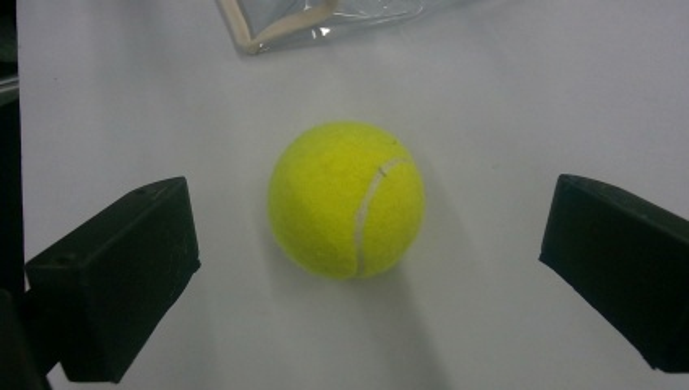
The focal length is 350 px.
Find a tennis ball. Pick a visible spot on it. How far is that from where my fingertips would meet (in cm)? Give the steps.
Where the fingertips would meet: pixel (371, 215), depth ≈ 11.2 cm
Tennis ball: pixel (345, 190), depth ≈ 12.2 cm
Ahead = object depth - fingertip depth = 12.2 - 11.2 = 1.0 cm
Right of the fingertips ≈ -0.8 cm
Down from the fingertips ≈ -0.8 cm
Total distance = √(ahead² + right² + down²) = √(1.0² + (-0.8)² + (-0.8)²) = 1.5 cm
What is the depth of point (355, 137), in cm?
13.2
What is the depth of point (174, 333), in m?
0.161
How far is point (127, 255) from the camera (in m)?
0.064
